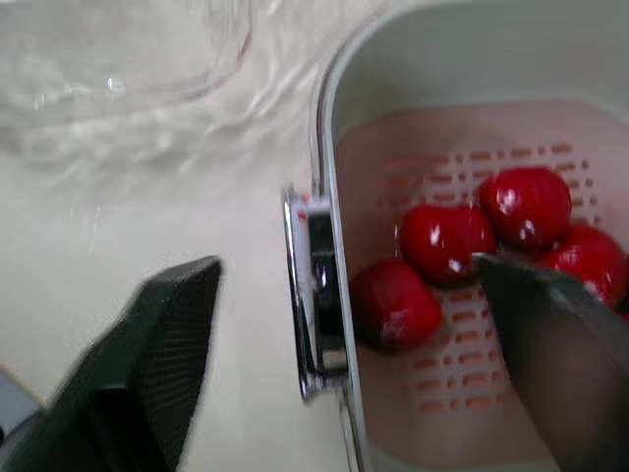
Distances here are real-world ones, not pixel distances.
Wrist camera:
Input: Determine the distance from pixel (98, 276) to pixel (47, 353).
Output: Approx. 34 mm
Input: How far does the camera sit from pixel (98, 276)?
Output: Approx. 153 mm
Input: Find the distance between pixel (72, 69) and the camera.
Output: Approx. 166 mm
Input: quick check: pixel (21, 140) or pixel (144, 290) closer to cam?
Output: Pixel (144, 290)
Input: How far is pixel (47, 353) from where the picture was taken?
Output: Approx. 147 mm
Input: Estimate the camera's range to pixel (592, 151).
Output: Approx. 150 mm
Input: How far does pixel (21, 140) sit from pixel (72, 69)?
Output: Approx. 37 mm
